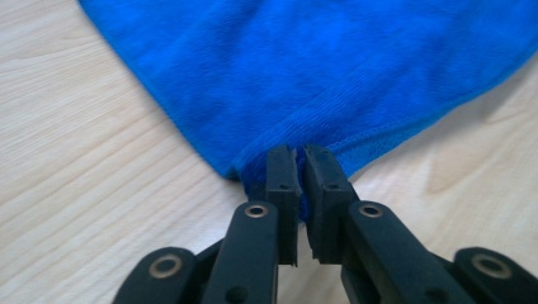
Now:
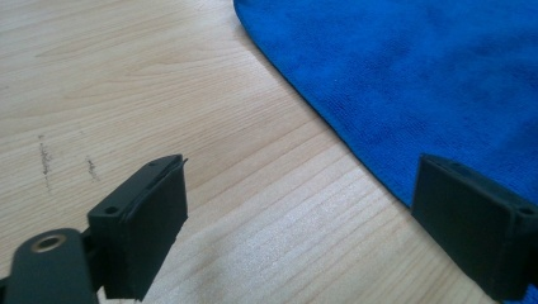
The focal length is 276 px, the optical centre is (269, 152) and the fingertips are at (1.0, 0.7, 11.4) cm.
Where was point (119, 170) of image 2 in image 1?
out of view
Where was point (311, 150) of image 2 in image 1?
[155, 136]
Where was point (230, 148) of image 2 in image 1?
[77, 142]
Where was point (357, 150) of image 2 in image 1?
[186, 129]
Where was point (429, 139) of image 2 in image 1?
[261, 103]
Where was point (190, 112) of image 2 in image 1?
[41, 108]
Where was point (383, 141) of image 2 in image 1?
[214, 117]
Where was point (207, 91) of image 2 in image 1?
[64, 84]
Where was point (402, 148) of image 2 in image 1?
[233, 120]
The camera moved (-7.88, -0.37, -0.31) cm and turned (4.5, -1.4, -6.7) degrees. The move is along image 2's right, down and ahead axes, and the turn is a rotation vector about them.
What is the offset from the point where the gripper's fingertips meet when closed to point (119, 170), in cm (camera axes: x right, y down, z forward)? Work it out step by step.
Match in image 1: out of view, so can't triangulate
Estimated depth ≈ 14.6 cm
Right of the camera = (x - centre x) · depth / focal length = (119 - 269) · 14.6 / 276 = -7.9 cm
Down from the camera = (y - centre y) · depth / focal length = (170 - 152) · 14.6 / 276 = 1.0 cm
Offset = (right, down, depth) - fingertips = (-7.9, 1.0, 14.6) - (1.0, 0.7, 11.4) = (-8.9, 0.3, 3.2) cm
Is that point where the fingertips would close? no
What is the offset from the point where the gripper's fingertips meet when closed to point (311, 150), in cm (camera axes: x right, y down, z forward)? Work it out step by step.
Match in image 1: (155, 136)
Lens distortion: small
With the camera's turn undone = (155, 136) rotated by (-4.5, 1.4, 6.7) degrees = (165, 145)
Disparity in x = 165 - 311 = -146 px
Pixels from centre = 165 - 269 = -104 px
Depth = (focal length · move right - pixels from centre · move ahead) / disparity = (276 · (-7.88) - (-104) · (-0.31)) / (-146) = (-2174.88 - 32.24) / (-146) = -2207.12 / (-146) = 15.1 cm
Right of the camera = (x - centre x) · depth / focal length = (311 - 269) · 15.1 / 276 = 2.3 cm
Down from the camera = (y - centre y) · depth / focal length = (150 - 152) · 15.1 / 276 = -0.1 cm
Offset = (right, down, depth) - fingertips = (2.3, -0.1, 15.1) - (1.0, 0.7, 11.4) = (1.3, -0.8, 3.7) cm
Is that point where the fingertips would close? no
